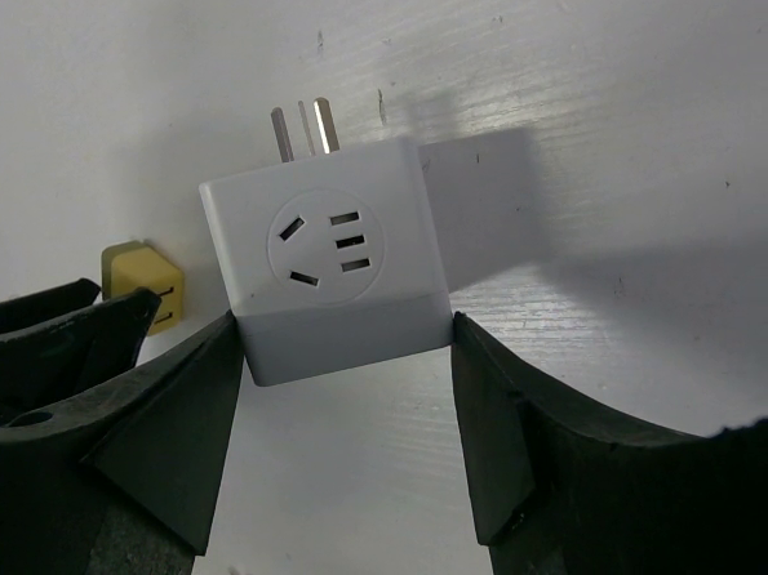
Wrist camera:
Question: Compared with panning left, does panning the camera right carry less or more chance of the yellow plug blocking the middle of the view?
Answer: Less.

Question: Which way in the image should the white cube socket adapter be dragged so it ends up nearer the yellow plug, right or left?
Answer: Left.

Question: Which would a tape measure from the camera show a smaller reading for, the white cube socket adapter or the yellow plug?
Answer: The white cube socket adapter.

